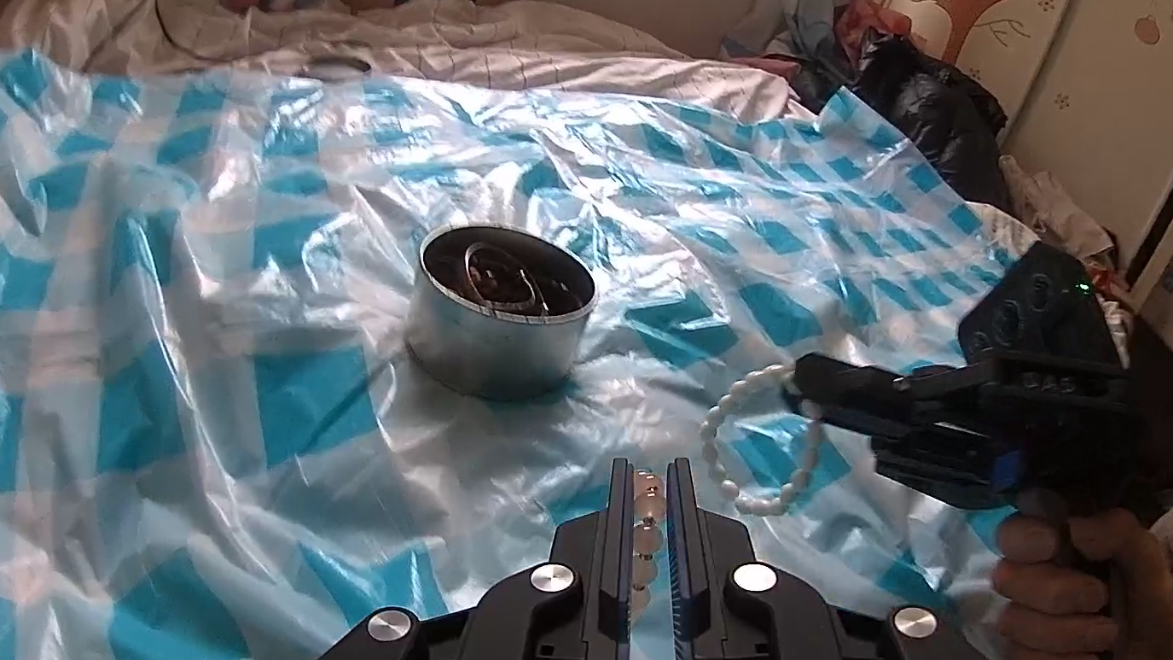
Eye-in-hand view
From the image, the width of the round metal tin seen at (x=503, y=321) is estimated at 8.6 cm.
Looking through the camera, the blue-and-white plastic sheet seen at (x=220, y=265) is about 21.1 cm away.
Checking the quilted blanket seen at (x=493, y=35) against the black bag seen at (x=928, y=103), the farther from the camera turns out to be the black bag.
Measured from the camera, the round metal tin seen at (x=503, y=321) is 23.0 cm away.
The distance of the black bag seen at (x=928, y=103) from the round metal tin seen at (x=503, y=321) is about 105.3 cm.
